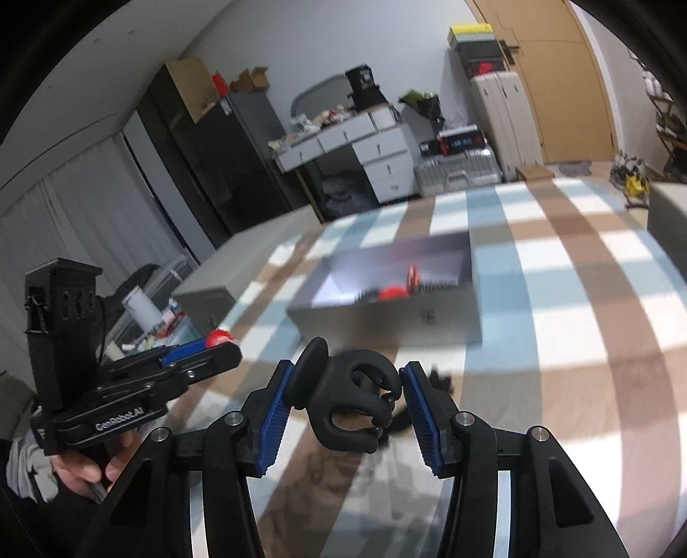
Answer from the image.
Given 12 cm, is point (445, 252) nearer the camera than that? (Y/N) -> N.
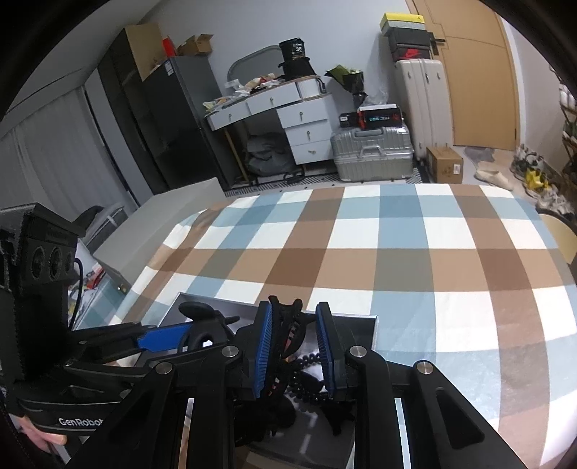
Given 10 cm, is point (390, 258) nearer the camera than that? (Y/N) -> N.
